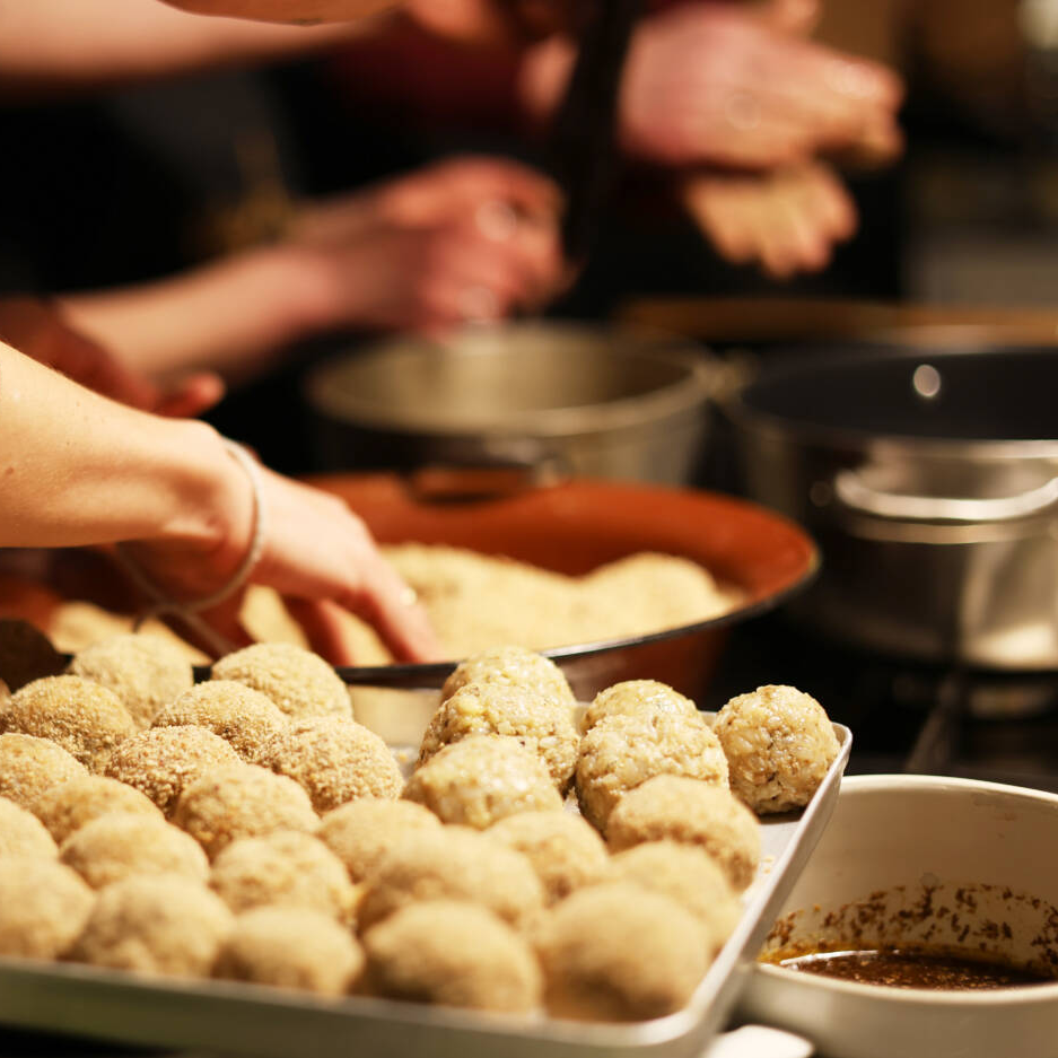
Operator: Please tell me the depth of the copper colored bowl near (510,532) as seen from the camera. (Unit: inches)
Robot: about 38.0 in
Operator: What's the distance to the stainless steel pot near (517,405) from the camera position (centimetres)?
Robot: about 119.1 cm
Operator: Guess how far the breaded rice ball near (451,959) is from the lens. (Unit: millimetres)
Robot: about 554 mm
